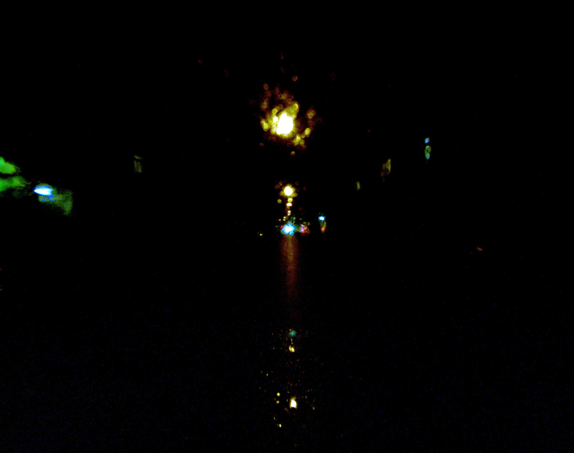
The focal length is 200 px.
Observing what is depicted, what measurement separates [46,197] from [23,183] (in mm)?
4135

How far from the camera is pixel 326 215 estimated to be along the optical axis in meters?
44.1

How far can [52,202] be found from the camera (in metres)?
12.0

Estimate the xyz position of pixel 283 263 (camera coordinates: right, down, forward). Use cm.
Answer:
(-24, 167, 967)

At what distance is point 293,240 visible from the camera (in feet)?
83.8

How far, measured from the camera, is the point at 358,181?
2427 centimetres

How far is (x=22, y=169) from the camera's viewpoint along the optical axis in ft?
29.4

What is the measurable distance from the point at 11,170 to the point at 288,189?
33.2 meters

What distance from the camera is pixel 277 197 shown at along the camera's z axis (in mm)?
56227

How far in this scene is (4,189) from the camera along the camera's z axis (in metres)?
9.33

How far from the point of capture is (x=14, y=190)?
936cm

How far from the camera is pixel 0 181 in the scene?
27.3 feet

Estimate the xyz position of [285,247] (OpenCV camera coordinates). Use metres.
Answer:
(-0.24, 1.57, 16.79)

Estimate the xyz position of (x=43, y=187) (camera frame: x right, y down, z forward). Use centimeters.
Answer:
(-1201, -202, 991)
